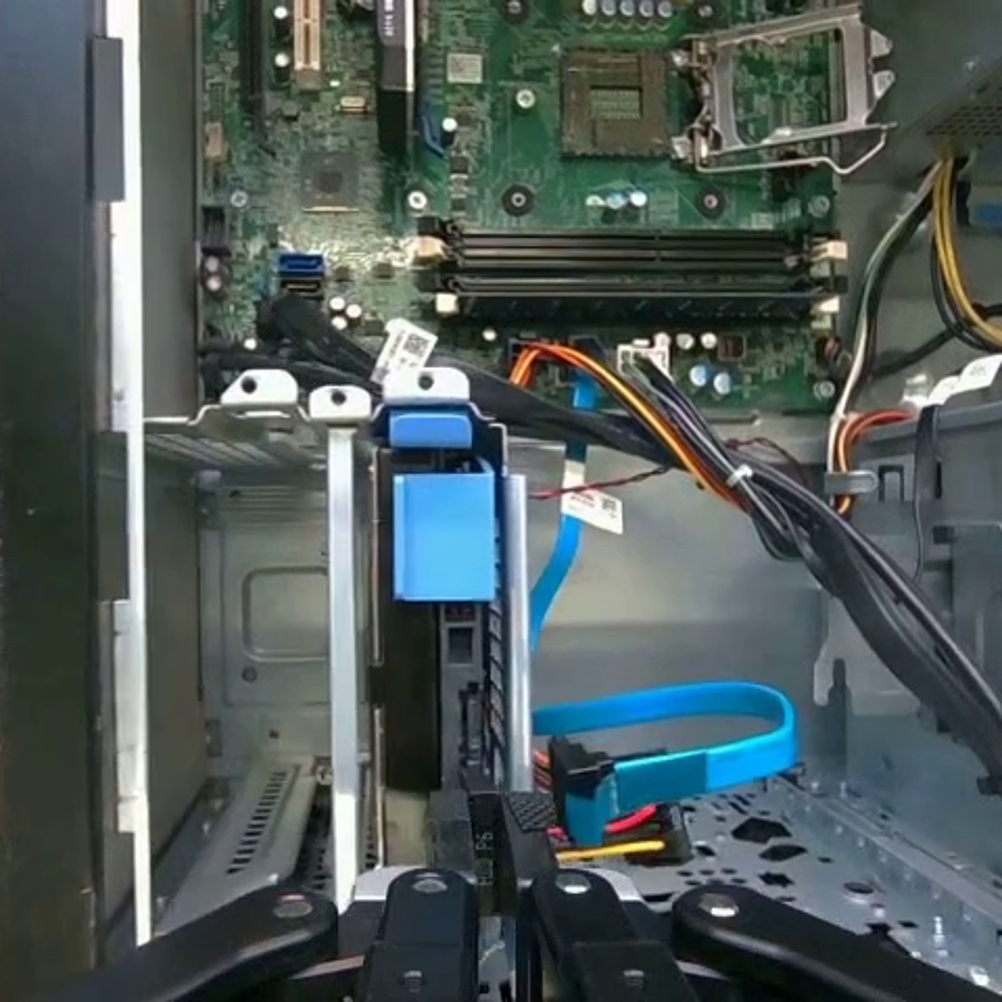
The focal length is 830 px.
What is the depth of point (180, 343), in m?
0.267
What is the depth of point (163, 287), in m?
0.244
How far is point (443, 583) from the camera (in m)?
0.170
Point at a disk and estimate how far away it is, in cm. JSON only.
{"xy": [445, 627], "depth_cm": 17.5}
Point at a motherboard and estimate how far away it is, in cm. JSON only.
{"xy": [608, 186], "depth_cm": 31.6}
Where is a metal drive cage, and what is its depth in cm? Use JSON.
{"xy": [343, 627], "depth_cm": 17.1}
